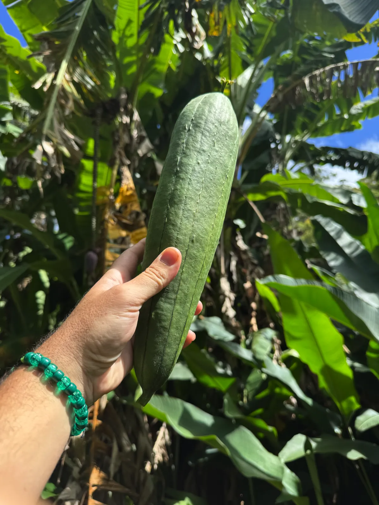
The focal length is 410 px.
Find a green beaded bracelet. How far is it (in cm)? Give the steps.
Pixel: (63, 387)
Endpoints: (35, 352), (87, 424)
Size in pixels = √((87 - 35)² + (424 - 352)²) = 89 px
Real size ≈ 7.8 cm
Depth = focal length × real size / size in pixels = 410 × 7.8 / 89 = 35.9 cm
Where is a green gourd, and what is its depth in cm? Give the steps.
Pixel: (184, 229)
Endpoints: (144, 403), (214, 93)
Size in pixels = √((214 - 144)² + (403 - 93)²) = 318 px
Real size ≈ 29.2 cm
Depth = focal length × real size / size in pixels = 410 × 29.2 / 318 = 37.6 cm
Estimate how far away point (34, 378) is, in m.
0.36
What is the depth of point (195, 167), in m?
0.38
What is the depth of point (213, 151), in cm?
39.1
